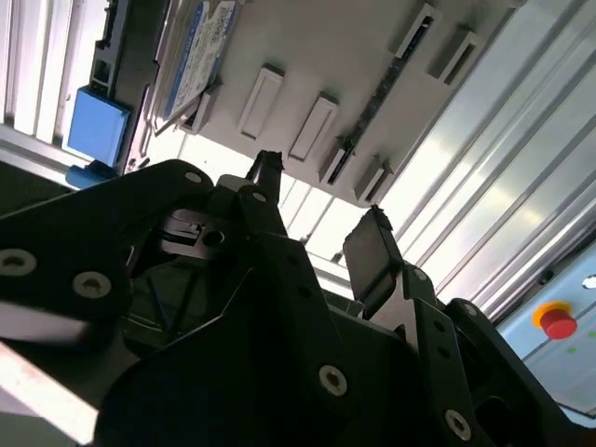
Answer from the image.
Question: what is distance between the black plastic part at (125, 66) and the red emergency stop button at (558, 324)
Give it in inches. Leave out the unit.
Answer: 16.3

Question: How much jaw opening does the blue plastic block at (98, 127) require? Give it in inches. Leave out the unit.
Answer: 0.8

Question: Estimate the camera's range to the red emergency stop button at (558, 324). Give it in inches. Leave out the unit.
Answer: 13.9

